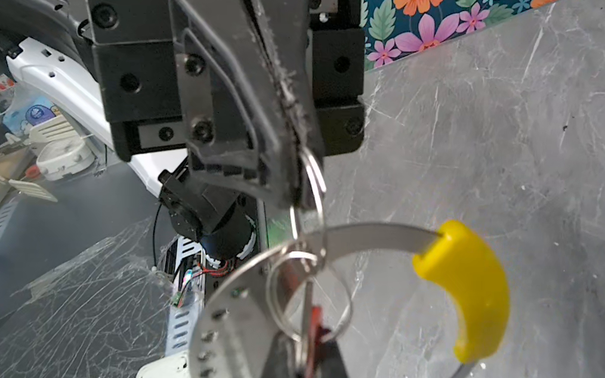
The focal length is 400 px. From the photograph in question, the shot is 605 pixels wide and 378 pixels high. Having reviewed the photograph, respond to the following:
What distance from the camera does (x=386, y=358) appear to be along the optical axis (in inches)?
15.89

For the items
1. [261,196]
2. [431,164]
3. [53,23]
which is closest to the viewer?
[261,196]

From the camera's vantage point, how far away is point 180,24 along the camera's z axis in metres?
0.119

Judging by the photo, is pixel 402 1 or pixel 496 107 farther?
pixel 402 1

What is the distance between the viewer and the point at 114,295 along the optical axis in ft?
1.780

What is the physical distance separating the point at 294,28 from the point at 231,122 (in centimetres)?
4.0

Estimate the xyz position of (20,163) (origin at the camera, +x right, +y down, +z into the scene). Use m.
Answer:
(-0.540, -0.051, 0.771)

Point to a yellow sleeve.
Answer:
(469,290)

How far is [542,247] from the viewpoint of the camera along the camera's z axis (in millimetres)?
416

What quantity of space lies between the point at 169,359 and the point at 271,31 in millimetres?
404

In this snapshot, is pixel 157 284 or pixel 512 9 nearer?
pixel 157 284

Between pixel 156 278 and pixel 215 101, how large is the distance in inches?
17.98

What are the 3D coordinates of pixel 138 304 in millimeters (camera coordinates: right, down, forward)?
(-201, 128, 520)

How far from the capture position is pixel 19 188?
0.726 m

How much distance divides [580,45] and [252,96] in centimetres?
65.7

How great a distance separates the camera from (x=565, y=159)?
46.3cm

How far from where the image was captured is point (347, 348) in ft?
1.378

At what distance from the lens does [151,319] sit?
19.72 inches

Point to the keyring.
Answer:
(367, 235)

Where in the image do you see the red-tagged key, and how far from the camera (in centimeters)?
(314, 328), 9.3 centimeters
